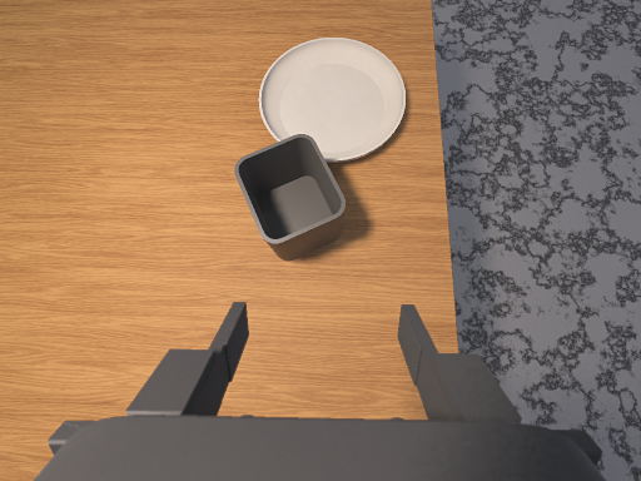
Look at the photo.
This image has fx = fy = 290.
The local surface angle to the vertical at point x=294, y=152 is 0°.
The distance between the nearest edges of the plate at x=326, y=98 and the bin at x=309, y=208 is 0.6 in.
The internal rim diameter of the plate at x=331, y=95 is 10.2 in.
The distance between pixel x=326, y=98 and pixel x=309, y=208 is 9.0 in.
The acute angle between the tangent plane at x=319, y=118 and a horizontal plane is 0°.
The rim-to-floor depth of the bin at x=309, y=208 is 4.5 in.
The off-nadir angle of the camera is 15°.
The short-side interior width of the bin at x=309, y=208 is 4.3 in.
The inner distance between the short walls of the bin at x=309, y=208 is 4.9 in.
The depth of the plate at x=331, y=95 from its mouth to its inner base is 1.1 in.
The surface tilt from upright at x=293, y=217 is 90°.
